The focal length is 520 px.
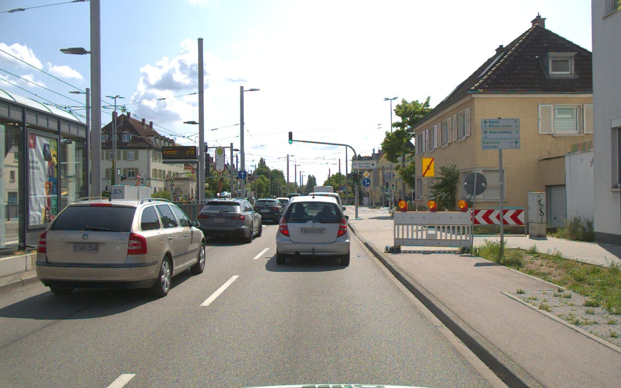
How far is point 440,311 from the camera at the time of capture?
716 centimetres

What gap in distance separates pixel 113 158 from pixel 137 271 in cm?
7767

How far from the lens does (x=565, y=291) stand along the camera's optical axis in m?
7.78

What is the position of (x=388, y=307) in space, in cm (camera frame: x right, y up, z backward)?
(107, -161, -758)

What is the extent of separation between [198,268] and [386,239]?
10.5 metres

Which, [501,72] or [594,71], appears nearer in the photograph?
[594,71]

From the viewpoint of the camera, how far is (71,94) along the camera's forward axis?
1455 inches

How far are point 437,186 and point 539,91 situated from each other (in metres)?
6.65

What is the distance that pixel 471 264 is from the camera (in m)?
11.1

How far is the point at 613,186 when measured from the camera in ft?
47.8

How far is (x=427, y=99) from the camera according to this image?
39833 millimetres

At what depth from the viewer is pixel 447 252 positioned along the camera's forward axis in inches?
547

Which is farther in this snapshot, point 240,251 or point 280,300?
point 240,251

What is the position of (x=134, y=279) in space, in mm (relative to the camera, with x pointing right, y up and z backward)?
(-2464, -1145, -7104)

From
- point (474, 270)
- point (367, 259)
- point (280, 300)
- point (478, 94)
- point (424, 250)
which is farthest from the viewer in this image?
point (478, 94)

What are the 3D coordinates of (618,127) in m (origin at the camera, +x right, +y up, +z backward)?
(8.39, 1.66, -14.48)

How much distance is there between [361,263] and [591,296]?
6.15 metres

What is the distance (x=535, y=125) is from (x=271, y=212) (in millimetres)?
14570

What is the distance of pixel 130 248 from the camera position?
7.07 metres

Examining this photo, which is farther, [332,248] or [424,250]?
[424,250]

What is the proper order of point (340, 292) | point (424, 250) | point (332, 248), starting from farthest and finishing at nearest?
point (424, 250) → point (332, 248) → point (340, 292)

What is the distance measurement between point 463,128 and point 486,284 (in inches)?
770

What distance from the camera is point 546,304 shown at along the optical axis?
6797 millimetres
